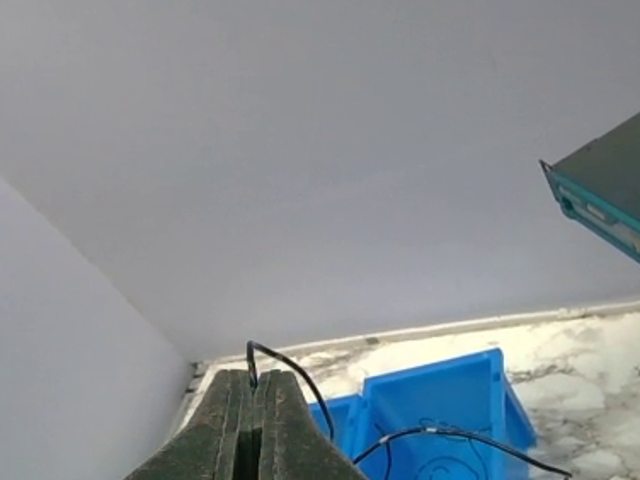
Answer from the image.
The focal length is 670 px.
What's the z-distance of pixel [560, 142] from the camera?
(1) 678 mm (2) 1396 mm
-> 1
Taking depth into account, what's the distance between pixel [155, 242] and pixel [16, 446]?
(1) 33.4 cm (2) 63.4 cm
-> 1
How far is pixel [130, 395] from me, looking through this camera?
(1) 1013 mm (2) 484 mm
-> 1
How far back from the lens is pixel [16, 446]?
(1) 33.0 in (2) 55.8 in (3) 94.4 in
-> 1
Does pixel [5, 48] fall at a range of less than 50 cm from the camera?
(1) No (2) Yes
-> 1
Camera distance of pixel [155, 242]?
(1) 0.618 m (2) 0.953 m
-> 2
